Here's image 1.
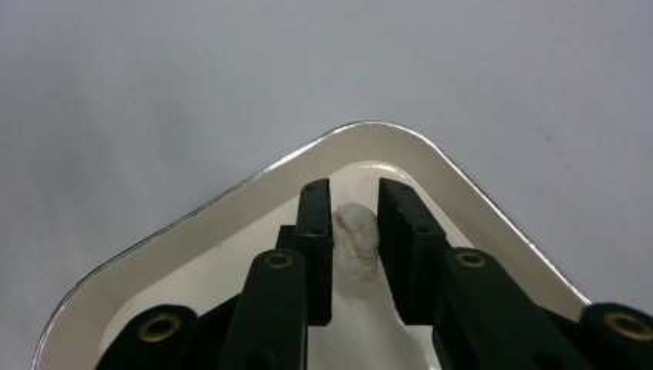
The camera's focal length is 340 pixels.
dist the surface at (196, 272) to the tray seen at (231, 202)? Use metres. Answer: 0.030 meters.
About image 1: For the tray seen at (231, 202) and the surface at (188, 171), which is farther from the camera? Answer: The surface at (188, 171).
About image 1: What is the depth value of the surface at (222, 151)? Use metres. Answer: 0.151 meters.
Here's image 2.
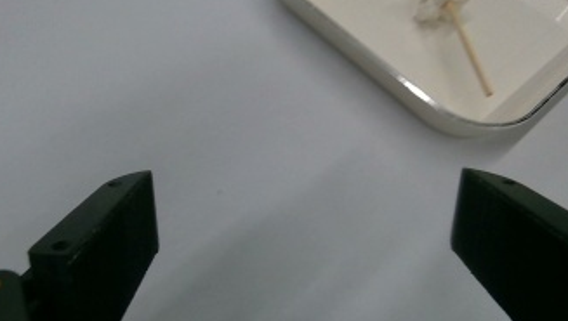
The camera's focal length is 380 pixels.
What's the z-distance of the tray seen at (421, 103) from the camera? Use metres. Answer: 0.160 meters.
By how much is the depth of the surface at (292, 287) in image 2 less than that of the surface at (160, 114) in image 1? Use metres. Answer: 0.030 meters.
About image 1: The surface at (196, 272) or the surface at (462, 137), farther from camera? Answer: The surface at (462, 137).
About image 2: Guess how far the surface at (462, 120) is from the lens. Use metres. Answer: 0.152 meters.
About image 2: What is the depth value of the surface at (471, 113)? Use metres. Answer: 0.178 meters.
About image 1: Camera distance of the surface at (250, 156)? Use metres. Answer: 0.149 meters.
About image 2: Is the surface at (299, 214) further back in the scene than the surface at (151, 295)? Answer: Yes.
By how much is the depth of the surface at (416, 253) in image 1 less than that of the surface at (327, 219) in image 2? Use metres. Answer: 0.072 meters.
